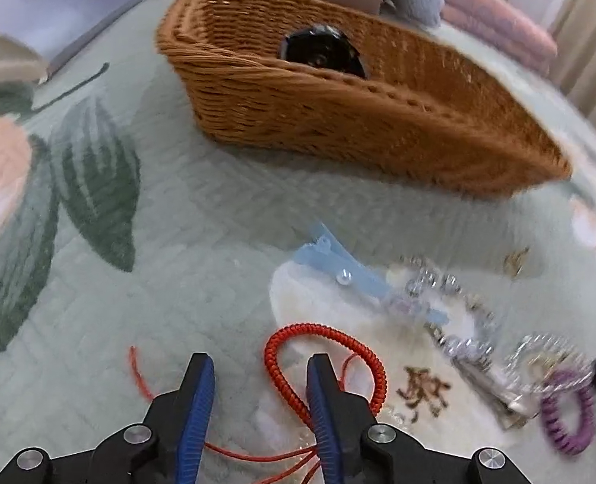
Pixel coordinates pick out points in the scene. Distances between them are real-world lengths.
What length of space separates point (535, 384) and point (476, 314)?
56 mm

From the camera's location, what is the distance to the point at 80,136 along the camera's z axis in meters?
0.173

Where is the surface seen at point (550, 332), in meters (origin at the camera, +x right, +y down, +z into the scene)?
(0.165, 0.054, 0.191)

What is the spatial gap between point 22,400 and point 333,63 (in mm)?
246

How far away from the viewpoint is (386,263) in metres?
0.179

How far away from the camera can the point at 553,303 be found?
0.692 feet

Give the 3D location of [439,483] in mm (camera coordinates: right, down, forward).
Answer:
(31, 50, 61)

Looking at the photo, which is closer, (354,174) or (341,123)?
(341,123)

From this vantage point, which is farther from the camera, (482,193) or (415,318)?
(482,193)

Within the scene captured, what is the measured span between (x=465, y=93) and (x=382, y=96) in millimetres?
222

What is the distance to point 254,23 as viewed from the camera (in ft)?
0.872

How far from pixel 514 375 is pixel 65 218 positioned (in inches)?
9.27

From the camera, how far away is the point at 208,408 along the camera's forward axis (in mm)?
94

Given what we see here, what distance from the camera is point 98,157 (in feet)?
0.545

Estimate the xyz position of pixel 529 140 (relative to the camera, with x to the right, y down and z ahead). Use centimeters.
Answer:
(19.3, -8.7, 25.3)

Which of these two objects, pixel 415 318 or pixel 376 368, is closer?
pixel 376 368

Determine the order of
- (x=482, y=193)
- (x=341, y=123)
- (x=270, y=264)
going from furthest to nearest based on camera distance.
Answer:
(x=482, y=193) → (x=341, y=123) → (x=270, y=264)

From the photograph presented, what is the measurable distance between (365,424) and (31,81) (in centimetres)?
28.8

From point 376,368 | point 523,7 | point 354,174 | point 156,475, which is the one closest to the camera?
point 156,475

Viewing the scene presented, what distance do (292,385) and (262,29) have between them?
10.75 inches

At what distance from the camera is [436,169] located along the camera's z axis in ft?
0.724

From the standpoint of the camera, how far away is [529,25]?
41.42 inches

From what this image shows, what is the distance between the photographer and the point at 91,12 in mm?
257
